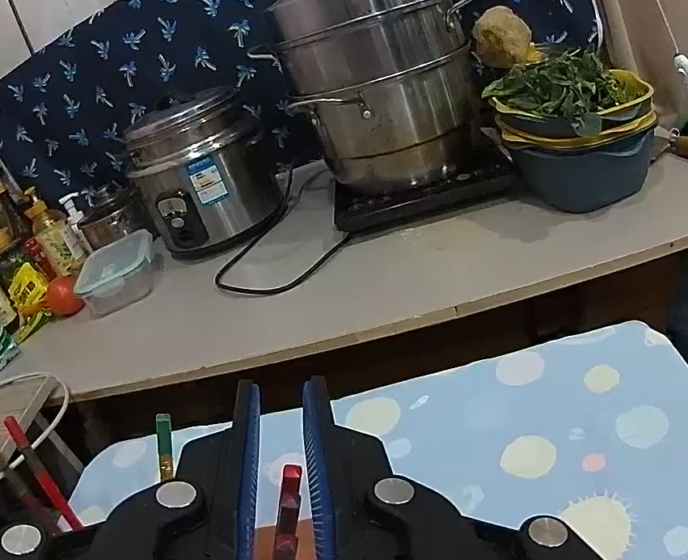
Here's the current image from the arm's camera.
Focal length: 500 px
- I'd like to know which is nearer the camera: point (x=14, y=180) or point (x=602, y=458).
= point (x=602, y=458)
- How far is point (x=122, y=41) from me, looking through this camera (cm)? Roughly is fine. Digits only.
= 91
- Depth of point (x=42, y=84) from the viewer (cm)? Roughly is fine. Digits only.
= 95
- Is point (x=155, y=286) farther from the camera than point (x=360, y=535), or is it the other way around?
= point (x=155, y=286)
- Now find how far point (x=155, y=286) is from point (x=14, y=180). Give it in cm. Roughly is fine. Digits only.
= 63
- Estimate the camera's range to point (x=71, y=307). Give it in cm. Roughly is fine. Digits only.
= 84
